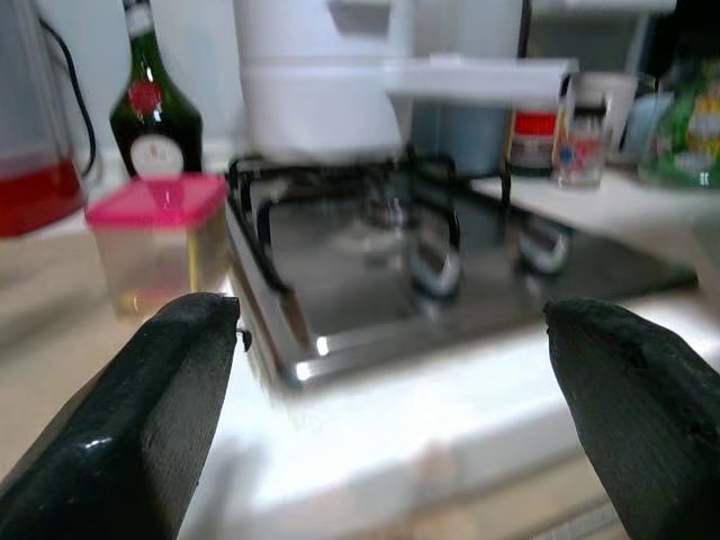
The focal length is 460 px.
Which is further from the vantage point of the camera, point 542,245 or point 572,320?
point 542,245

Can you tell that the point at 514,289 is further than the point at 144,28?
No

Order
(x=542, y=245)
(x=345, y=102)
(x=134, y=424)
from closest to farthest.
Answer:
(x=134, y=424)
(x=542, y=245)
(x=345, y=102)

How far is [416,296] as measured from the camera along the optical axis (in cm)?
25.6

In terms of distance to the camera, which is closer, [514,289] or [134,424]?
[134,424]

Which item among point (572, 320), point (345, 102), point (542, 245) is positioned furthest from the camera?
point (345, 102)

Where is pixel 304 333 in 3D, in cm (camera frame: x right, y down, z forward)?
(-2.5, 3.5, 22.5)

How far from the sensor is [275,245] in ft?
1.130

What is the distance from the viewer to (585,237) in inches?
13.54

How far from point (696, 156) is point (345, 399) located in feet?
1.654

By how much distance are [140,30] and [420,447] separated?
514 mm

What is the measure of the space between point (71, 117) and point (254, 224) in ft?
1.074

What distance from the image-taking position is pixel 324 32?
40.4 centimetres

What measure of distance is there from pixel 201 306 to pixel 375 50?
395 millimetres

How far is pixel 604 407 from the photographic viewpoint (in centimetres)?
7.8

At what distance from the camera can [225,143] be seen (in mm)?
631

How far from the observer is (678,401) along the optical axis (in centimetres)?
6.1

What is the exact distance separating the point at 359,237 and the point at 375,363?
6.27 inches

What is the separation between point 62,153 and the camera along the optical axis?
45.8 centimetres

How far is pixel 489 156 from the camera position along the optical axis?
592 millimetres

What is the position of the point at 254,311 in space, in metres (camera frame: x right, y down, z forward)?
(-0.058, 0.027, 0.262)

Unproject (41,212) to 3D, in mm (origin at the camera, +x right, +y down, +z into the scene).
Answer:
(-297, -49, 429)

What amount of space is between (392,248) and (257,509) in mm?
219
